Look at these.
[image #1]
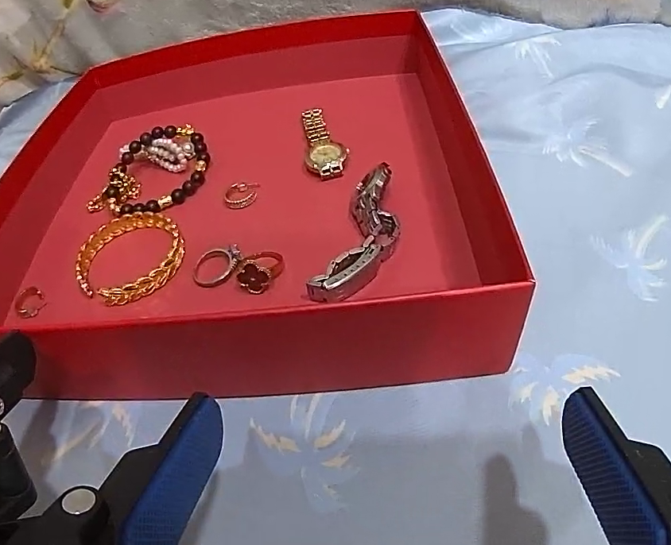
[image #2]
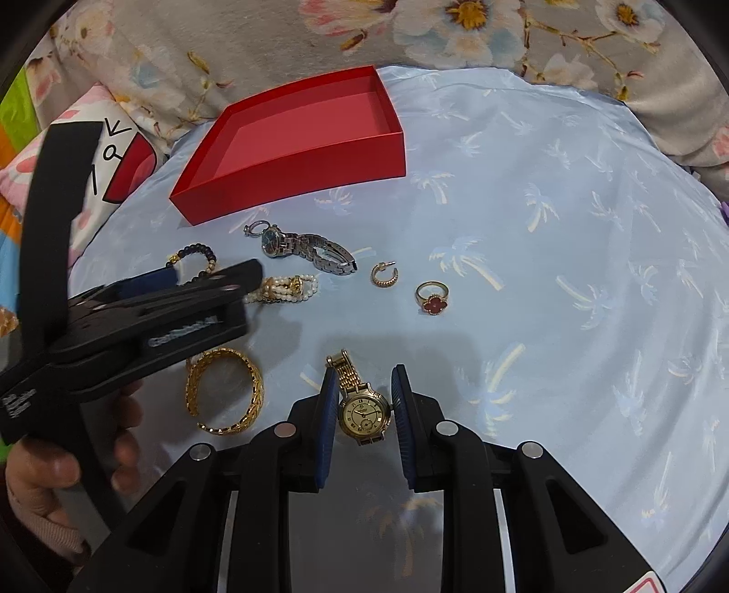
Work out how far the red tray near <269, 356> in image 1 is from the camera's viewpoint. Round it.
6 inches
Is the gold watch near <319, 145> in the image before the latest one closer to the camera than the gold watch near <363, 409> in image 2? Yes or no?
no
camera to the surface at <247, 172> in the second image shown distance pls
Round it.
9 inches
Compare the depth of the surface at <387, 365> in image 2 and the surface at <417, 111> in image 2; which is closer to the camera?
the surface at <387, 365> in image 2
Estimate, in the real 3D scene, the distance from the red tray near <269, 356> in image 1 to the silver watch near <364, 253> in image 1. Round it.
3 inches
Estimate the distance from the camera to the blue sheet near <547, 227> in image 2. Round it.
7 inches
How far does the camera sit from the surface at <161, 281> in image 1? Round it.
9 inches
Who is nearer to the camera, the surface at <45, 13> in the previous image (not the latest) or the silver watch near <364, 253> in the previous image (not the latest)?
the silver watch near <364, 253> in the previous image (not the latest)
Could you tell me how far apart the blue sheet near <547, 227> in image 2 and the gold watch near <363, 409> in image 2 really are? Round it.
8 inches
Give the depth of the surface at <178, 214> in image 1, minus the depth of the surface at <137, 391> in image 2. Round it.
3 inches
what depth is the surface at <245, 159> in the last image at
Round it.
12 inches
